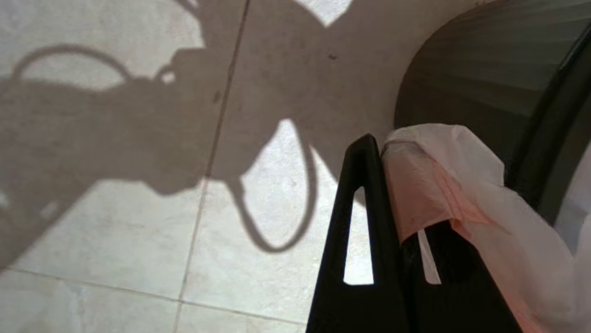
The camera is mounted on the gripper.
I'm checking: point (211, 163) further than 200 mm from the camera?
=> Yep.
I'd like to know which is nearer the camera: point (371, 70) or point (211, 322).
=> Point (371, 70).
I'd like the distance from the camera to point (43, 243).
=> 409 mm.
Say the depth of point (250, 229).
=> 404 mm.
